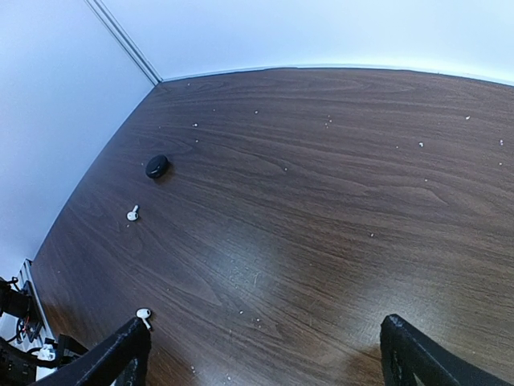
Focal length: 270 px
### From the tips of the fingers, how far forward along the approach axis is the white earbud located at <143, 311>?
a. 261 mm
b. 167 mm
b

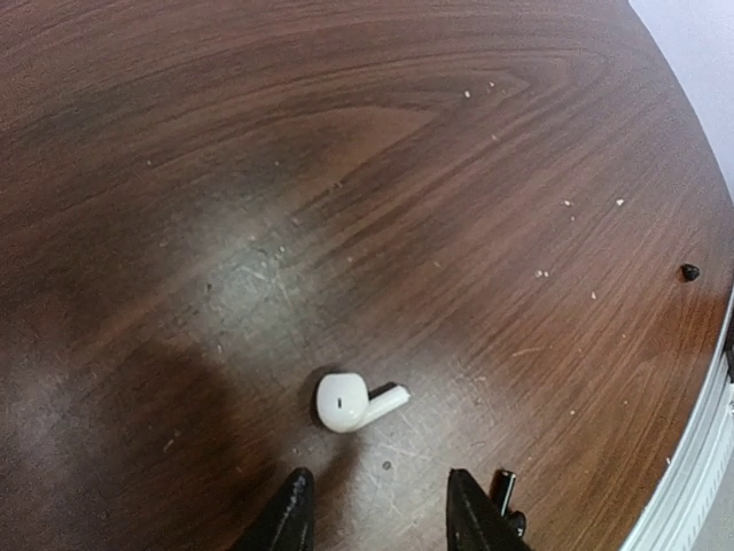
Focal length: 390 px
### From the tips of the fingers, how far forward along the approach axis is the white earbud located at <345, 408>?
19 mm

